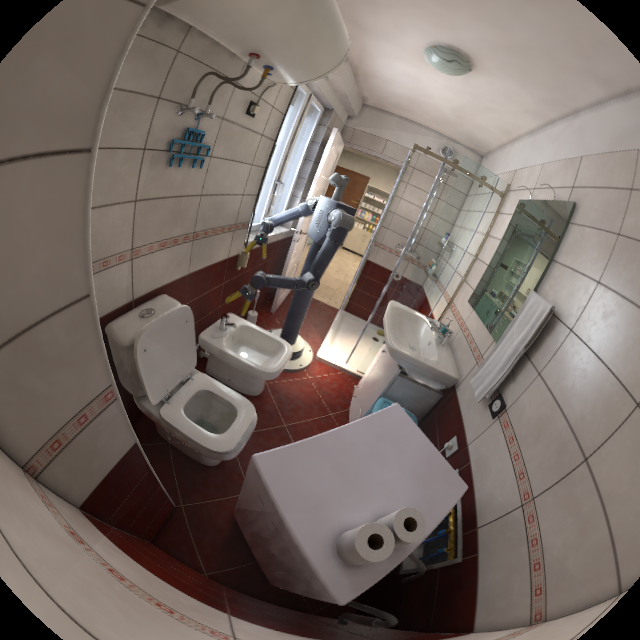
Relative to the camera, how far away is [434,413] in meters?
1.294

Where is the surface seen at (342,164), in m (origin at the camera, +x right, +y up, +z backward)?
(0.604, 4.172, -5.722)

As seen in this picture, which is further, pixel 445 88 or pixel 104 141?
pixel 445 88

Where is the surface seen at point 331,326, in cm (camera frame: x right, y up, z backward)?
(13.1, -7.4, -280.6)

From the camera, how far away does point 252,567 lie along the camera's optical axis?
74.2cm

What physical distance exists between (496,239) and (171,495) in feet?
8.204

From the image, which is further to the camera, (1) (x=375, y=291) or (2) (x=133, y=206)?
(1) (x=375, y=291)

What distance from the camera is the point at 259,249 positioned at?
1.994 meters

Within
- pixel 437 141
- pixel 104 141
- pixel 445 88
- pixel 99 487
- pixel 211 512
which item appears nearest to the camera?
pixel 99 487

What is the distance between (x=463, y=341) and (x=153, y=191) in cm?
177.7

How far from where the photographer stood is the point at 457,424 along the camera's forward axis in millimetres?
1016

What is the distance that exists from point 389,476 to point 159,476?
1199mm

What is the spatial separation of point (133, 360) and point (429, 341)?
5.513 ft

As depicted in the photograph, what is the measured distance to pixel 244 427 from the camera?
1.034m

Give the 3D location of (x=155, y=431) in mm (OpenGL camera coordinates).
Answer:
(-996, -675, -1161)

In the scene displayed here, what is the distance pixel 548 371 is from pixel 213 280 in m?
1.826

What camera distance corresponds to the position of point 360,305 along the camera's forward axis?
316.3 cm

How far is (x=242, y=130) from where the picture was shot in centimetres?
98.8

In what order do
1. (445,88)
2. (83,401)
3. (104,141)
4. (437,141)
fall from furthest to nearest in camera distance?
(437,141) → (445,88) → (104,141) → (83,401)

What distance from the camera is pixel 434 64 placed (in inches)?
30.82

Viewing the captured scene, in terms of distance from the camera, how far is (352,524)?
0.455m

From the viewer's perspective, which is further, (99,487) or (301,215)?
(301,215)

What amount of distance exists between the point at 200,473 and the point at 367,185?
6403 mm
